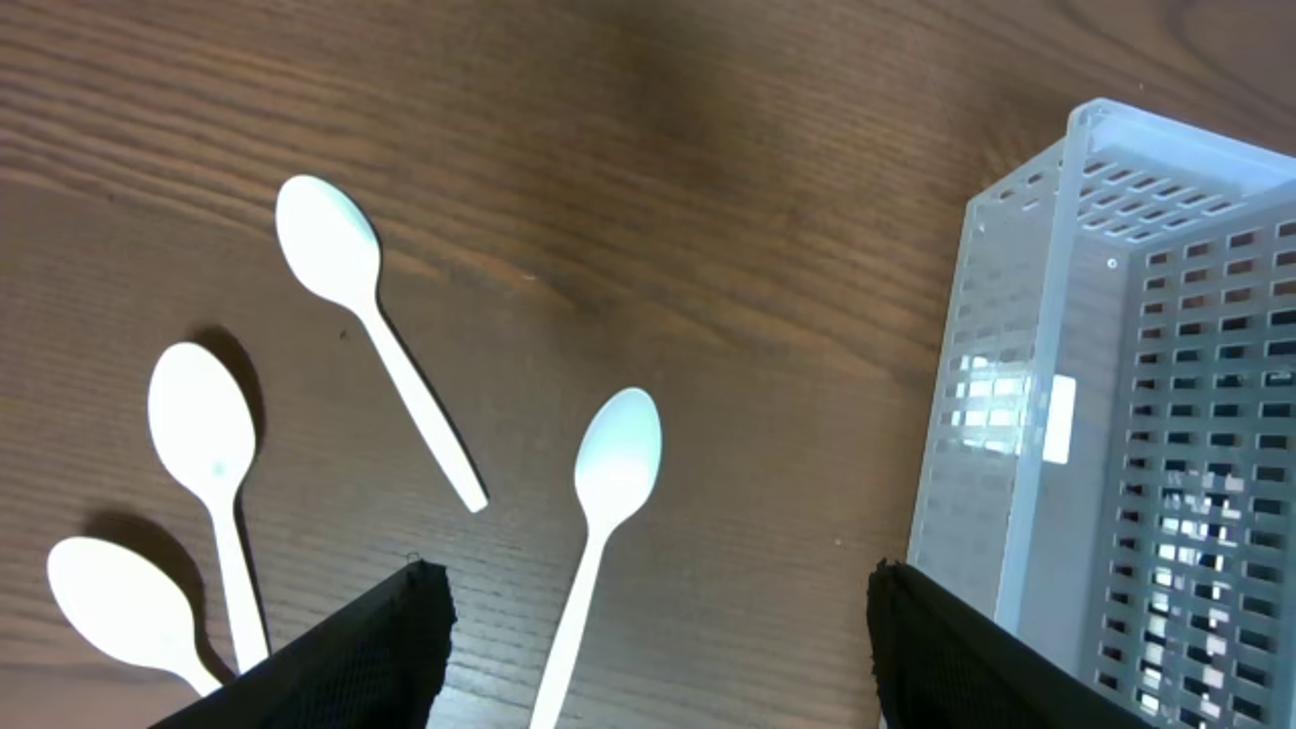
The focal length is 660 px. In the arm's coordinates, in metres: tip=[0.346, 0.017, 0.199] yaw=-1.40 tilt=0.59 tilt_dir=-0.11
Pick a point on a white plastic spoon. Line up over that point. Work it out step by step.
White plastic spoon: at (618, 458)
Going straight down, the gripper lands at: (568, 486)
Offset right in the image ≈ 0.022 m
Offset up in the image ≈ 0.012 m
Image right, in the arm's axes = (cos(yaw), sin(yaw)) = (cos(-1.40), sin(-1.40)) = (0.170, -0.985)
Image up, in the arm's axes = (-sin(yaw), cos(yaw)) = (0.985, 0.170)
Move = offset right * image right + offset up * image up = 0.022 * (0.170, -0.985) + 0.012 * (0.985, 0.170) = (0.016, -0.020) m
Target = tip + move = (0.346, 0.017) + (0.016, -0.020) = (0.362, -0.003) m
Distance to move = sqrt(0.016^2 + (-0.020)^2) = 0.026 m
Already lined up (within 0.02 m)? 0.026 >= 0.02, so no
